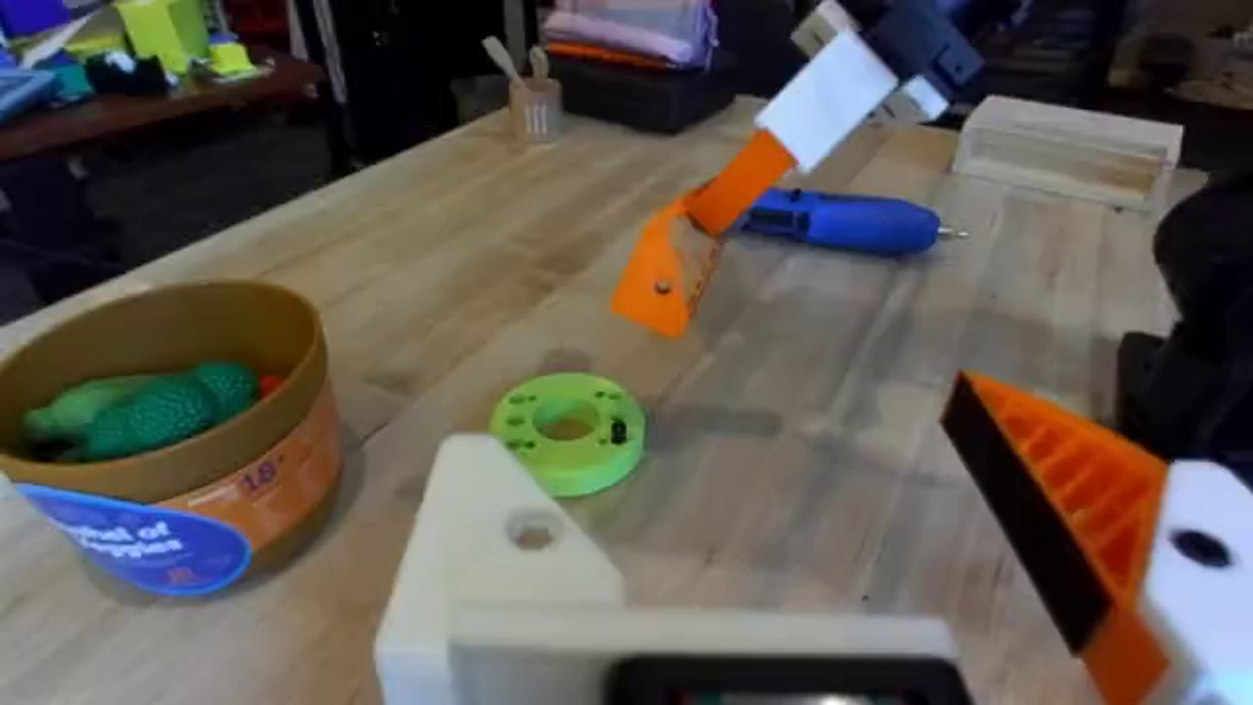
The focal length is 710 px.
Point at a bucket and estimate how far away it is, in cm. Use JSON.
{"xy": [188, 516], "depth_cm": 29.8}
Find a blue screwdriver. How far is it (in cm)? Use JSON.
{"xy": [864, 224], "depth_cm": 58.8}
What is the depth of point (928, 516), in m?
0.380
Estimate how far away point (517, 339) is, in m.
0.511
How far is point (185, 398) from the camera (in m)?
0.298
